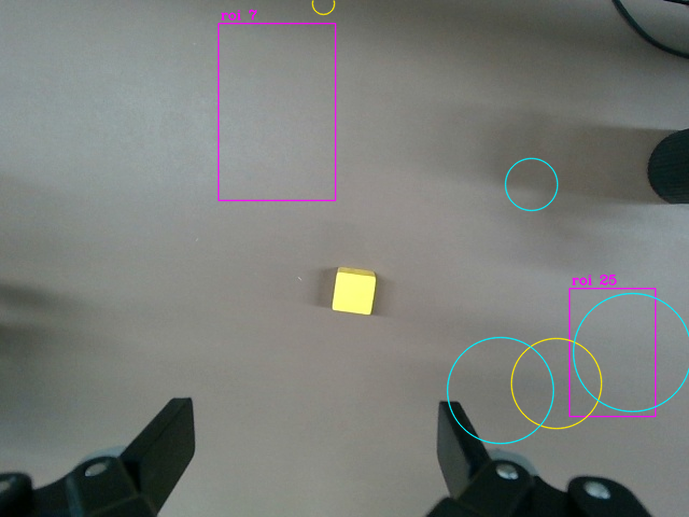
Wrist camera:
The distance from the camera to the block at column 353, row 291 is 52.4 centimetres.
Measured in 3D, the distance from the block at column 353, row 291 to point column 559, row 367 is 31.6 centimetres.
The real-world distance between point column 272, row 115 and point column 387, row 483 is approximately 54.3 centimetres.
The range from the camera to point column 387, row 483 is 60.9 centimetres.
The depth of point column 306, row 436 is 60.2 centimetres.
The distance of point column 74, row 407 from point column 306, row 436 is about 34.1 centimetres.
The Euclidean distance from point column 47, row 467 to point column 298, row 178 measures 57.0 centimetres.
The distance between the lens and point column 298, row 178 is 55.3 centimetres.
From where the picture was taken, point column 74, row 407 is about 60.2 centimetres away.
